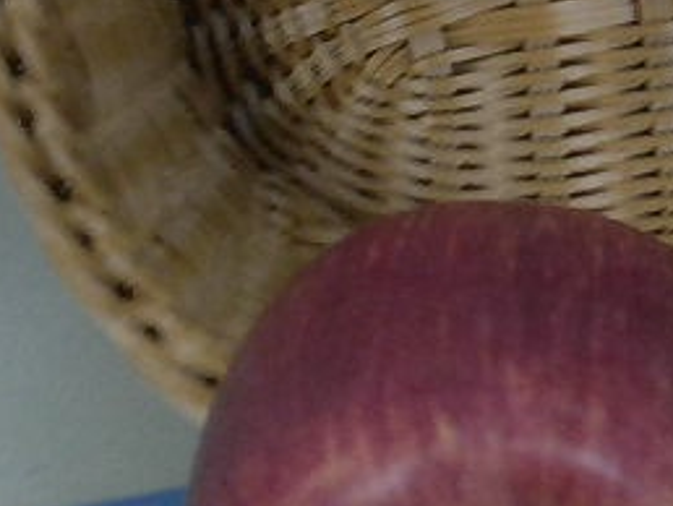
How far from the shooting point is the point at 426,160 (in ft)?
1.003

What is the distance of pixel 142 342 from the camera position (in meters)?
0.253

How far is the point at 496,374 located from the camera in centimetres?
11.7

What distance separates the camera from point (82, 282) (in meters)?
0.249

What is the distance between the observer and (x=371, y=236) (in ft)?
0.457

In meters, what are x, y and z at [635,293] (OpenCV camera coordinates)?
(0.031, 0.004, 0.126)

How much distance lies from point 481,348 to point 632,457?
0.018 m

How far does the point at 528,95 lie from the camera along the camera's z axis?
0.992 feet

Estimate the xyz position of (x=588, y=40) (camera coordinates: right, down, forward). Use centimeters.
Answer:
(6.3, -5.4, 30.0)

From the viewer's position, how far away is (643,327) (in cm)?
12.2

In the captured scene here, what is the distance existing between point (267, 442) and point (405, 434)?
0.016 m

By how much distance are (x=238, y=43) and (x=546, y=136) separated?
81mm

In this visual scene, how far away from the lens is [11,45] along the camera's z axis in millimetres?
242

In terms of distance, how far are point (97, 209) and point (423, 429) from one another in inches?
5.68

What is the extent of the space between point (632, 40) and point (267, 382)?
198 mm

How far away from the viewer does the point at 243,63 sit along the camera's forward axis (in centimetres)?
30.1

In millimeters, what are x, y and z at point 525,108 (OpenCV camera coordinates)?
(48, -37, 303)

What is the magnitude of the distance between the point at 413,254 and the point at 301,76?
0.575 ft
